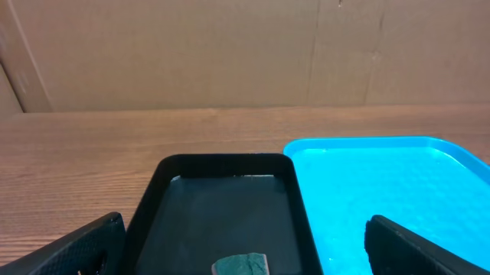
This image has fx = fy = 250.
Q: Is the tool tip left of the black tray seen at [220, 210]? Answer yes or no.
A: No.
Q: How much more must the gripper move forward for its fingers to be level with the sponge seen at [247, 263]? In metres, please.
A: Measured along the approach axis, the fingertips are short of the sponge seen at [247, 263] by 0.083 m.
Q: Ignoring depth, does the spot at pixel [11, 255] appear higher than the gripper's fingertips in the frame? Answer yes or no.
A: No.
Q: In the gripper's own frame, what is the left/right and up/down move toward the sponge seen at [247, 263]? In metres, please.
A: The alignment correction needed for the sponge seen at [247, 263] in the gripper's frame is 0.002 m right and 0.133 m down.
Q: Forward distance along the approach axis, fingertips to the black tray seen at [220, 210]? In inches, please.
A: Looking down the gripper's axis, the fingertips are behind the black tray seen at [220, 210] by 6.8 in.
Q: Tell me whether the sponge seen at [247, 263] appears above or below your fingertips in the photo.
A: The sponge seen at [247, 263] appears below the fingertips in the photo.
